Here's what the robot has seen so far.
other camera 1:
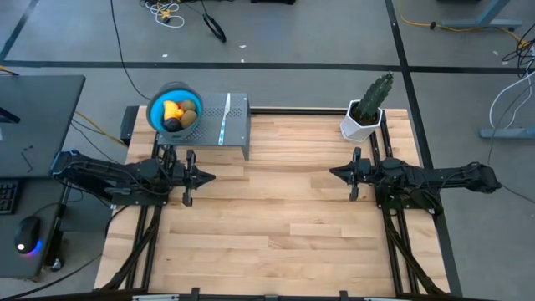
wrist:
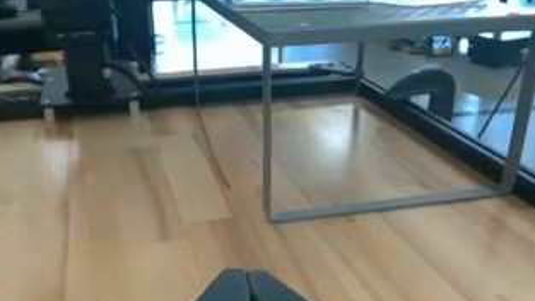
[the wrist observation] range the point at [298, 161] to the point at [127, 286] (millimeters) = 254
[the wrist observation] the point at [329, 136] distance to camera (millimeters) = 641
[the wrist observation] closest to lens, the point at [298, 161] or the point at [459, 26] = point at [459, 26]
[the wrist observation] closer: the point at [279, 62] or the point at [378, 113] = point at [378, 113]
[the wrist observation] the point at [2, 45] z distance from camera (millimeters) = 978
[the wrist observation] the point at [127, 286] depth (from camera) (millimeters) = 366
